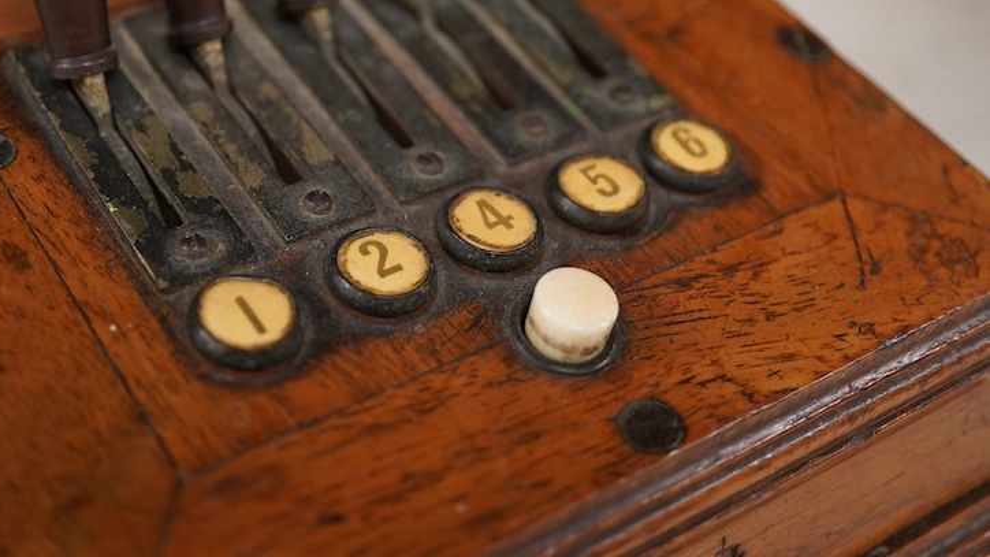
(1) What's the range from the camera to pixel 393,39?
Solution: Its depth is about 16.4 inches.
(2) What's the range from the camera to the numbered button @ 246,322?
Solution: 13.7 inches or so.
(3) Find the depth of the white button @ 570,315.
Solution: Around 13.8 inches.
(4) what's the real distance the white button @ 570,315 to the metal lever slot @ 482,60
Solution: Roughly 3.2 inches.
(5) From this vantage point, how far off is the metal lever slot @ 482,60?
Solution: I'd estimate 16.4 inches.
